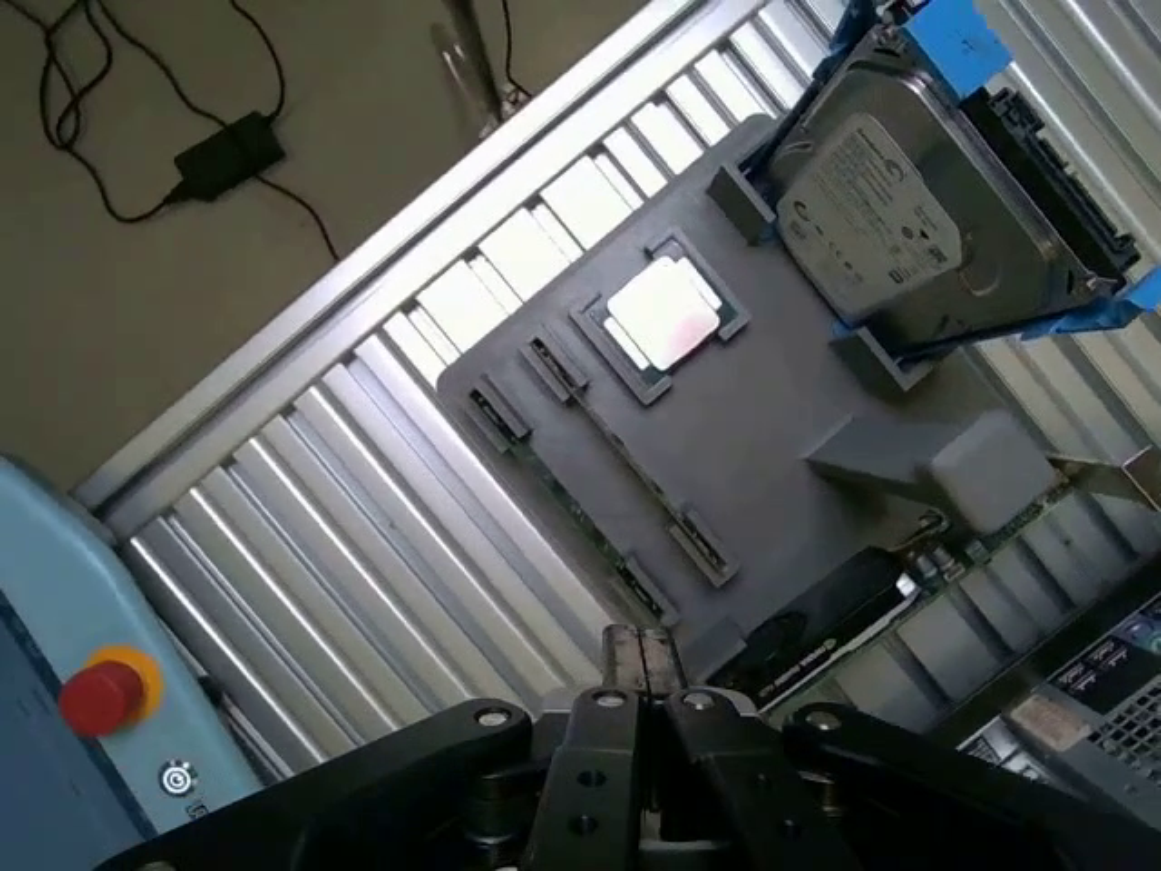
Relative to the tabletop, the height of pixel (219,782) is 1.7 inches.
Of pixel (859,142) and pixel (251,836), pixel (859,142) is lower.
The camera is 13.7 inches above the tabletop.
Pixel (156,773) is 1.8 inches above the tabletop.
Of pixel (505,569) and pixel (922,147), pixel (505,569) is lower.
